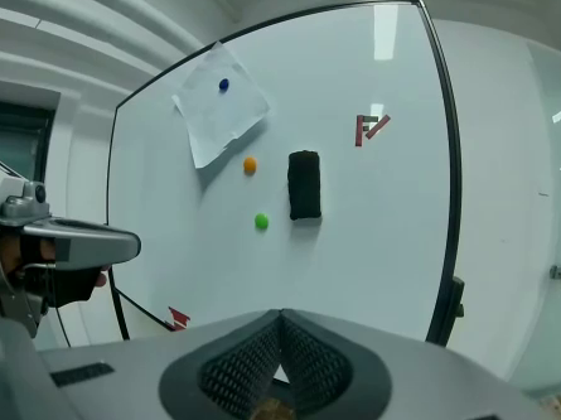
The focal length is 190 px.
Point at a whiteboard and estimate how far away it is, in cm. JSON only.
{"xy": [368, 262], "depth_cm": 30.0}
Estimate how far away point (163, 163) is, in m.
0.512
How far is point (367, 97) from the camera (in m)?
0.291
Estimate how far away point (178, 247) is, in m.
0.491
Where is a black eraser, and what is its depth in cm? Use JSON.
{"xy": [304, 164], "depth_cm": 30.8}
